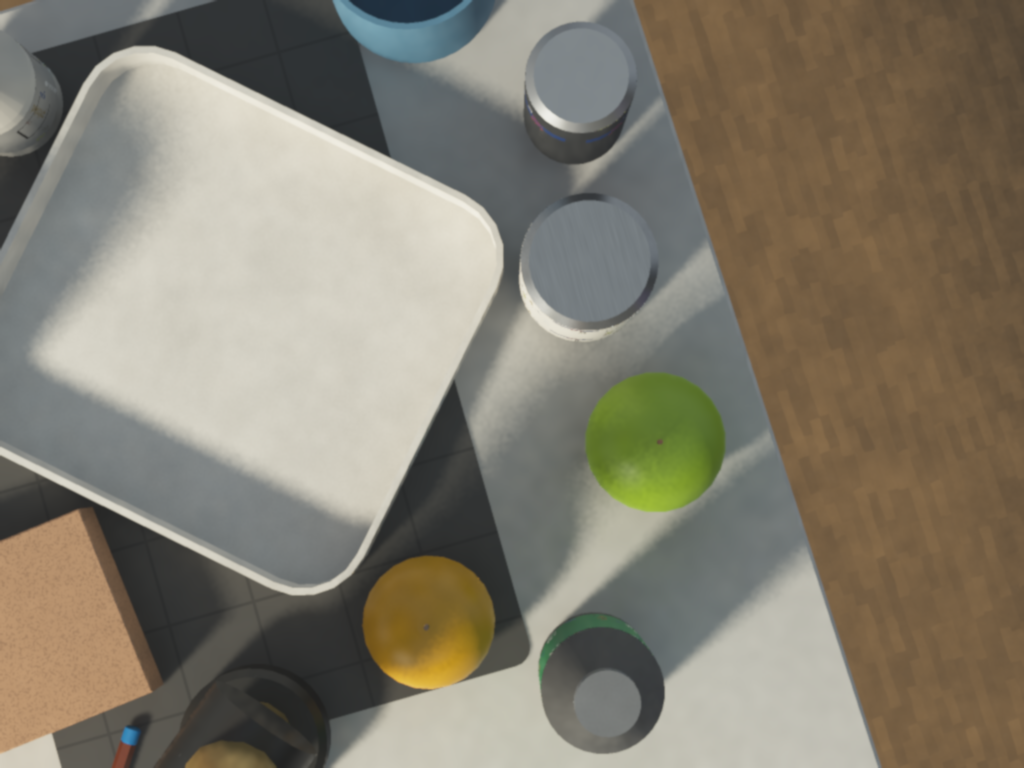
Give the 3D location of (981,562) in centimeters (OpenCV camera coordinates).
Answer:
(41.9, 15.9, 213.8)

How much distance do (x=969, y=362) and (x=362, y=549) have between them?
1050 mm

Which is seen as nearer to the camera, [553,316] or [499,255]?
[553,316]

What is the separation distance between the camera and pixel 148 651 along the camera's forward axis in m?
1.247

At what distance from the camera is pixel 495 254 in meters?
1.257

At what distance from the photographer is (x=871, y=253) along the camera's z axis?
214.6 cm

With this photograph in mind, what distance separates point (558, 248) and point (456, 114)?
155 millimetres

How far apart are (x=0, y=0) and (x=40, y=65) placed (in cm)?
97.5

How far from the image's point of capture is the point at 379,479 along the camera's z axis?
4.113 ft

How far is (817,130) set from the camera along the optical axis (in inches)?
84.62

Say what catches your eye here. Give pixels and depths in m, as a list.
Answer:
- tray (233, 319): 1.256 m
- can (578, 92): 1.129 m

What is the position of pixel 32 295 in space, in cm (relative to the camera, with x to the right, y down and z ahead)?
(-25.2, -4.6, 125.6)

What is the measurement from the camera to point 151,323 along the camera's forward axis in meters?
1.256

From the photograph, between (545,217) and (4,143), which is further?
(4,143)

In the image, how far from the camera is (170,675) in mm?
1254

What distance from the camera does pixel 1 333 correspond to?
1.256 metres

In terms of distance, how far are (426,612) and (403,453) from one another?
0.327 ft

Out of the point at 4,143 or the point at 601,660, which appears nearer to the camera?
the point at 601,660
